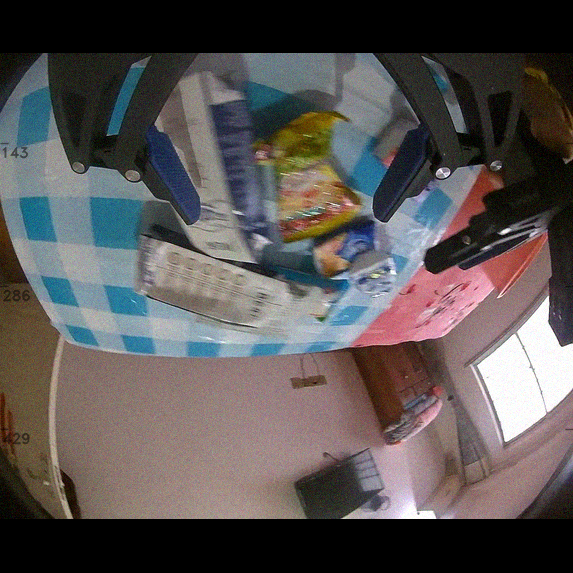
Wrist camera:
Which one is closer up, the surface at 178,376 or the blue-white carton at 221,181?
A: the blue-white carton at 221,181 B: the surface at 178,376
A
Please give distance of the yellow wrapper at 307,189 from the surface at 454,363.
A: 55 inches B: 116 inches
B
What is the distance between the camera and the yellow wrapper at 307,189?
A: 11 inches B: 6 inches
B
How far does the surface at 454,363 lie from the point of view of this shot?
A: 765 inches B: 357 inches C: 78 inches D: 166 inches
C
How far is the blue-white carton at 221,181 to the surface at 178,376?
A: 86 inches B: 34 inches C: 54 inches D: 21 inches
C
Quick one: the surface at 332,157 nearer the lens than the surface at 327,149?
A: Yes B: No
B
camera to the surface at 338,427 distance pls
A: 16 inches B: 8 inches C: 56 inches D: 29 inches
C
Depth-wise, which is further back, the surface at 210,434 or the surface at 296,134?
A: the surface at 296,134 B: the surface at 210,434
B
